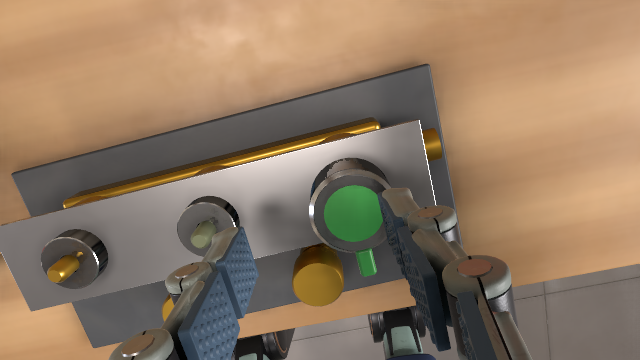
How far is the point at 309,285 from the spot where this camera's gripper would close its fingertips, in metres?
0.120

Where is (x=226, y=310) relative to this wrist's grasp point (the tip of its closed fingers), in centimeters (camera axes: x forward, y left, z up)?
(-2.3, 3.0, -1.4)

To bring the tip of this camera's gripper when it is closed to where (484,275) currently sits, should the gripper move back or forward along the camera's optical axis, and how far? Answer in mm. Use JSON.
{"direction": "back", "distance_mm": 65}

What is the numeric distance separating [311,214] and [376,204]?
0.101 ft

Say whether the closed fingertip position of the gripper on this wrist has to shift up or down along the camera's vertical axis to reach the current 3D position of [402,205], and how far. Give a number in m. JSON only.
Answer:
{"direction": "up", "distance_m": 0.020}

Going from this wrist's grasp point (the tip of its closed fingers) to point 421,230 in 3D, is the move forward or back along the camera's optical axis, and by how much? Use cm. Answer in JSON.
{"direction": "back", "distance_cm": 3.0}

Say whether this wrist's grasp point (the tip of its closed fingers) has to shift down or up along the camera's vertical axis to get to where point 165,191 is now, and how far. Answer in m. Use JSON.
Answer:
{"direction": "up", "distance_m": 0.023}

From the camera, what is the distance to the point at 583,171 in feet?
1.021

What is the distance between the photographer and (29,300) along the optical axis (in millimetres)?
262

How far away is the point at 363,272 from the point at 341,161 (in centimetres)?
5.5

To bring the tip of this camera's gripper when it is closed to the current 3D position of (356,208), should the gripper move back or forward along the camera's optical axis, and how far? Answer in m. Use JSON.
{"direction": "forward", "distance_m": 0.034}

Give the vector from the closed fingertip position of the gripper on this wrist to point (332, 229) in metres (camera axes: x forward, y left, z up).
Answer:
(0.037, -0.007, 0.006)

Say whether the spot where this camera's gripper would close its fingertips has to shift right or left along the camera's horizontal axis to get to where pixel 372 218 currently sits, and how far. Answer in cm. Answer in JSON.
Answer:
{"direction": "right", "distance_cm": 2.6}

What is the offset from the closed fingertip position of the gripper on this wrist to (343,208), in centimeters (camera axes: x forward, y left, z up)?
(3.4, -1.2, 1.6)

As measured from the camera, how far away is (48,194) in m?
0.310

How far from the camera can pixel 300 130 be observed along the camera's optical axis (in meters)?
0.296

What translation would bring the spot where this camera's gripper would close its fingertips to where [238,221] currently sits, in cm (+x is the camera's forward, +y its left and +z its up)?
(7.5, 4.4, 0.6)

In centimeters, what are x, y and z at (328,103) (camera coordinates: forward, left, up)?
(29.1, -0.6, 5.1)

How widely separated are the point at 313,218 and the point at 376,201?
1.20 inches

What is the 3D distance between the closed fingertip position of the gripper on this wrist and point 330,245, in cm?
4.2
